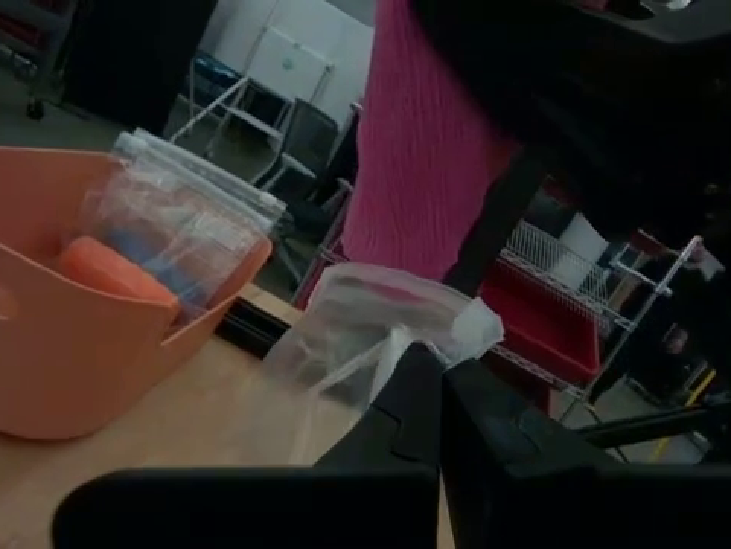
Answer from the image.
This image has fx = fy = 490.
> Compute the depth of the point at column 23, row 49 in camera coordinates. Report lengths in m.
3.537 metres
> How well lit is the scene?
Rather dim, with dark shadows
> How much further from the camera does the point at column 124, row 179 appear to be than the point at column 376, row 418? Report lengths in m.
0.416 metres
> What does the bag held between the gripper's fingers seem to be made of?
It seems to be made of thin, clear plastic.
> Let me know how far beyond the spot at column 422, row 168 the point at column 614, row 317 sits along the viewing direction. Report lengths in m.
1.855 metres
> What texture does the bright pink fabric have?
Crinkled, with fine vertical ridges
> Distance between the point at column 614, row 317 and the spot at column 422, row 168 please
Report lengths in m.
2.126 metres
